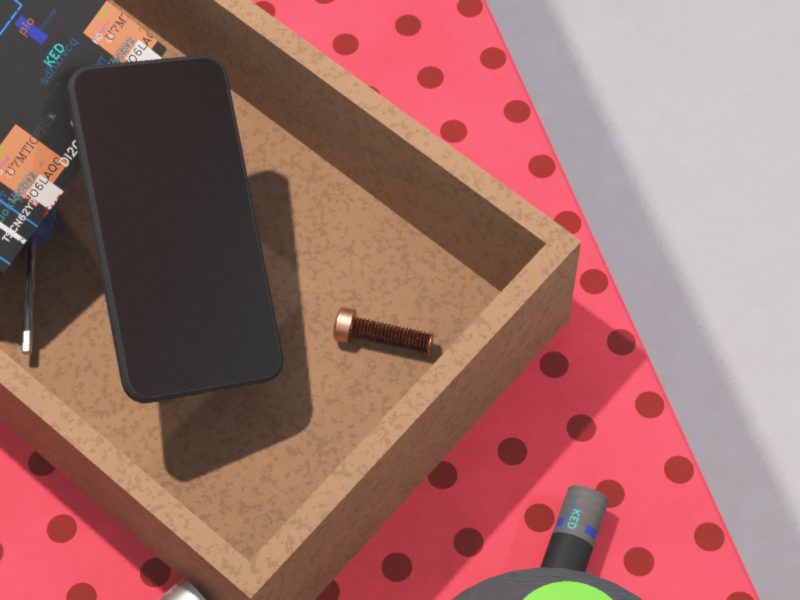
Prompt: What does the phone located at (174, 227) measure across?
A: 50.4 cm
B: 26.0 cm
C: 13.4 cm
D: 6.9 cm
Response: D

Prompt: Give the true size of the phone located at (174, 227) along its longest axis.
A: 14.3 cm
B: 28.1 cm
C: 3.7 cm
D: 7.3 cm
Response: A

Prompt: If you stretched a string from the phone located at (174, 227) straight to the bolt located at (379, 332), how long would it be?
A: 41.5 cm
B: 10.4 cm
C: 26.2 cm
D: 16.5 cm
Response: B

